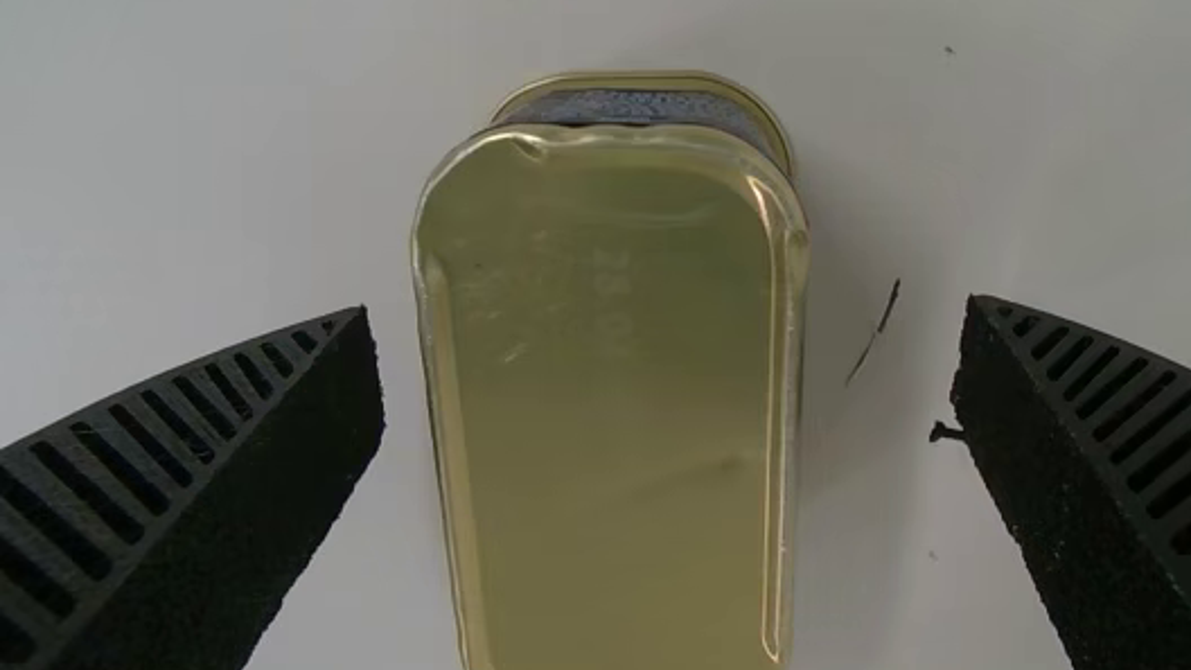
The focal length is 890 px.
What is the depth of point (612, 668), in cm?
13.5
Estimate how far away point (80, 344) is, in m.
0.17
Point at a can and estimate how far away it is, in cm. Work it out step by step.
Pixel: (610, 242)
Endpoints: (429, 406), (797, 406)
Apparent size = 797 - 429 = 368 px
True size ~ 4.9 cm
Distance = focal length * true size / apparent size = 890 * 4.9 / 368 = 11.9 cm
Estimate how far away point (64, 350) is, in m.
0.17
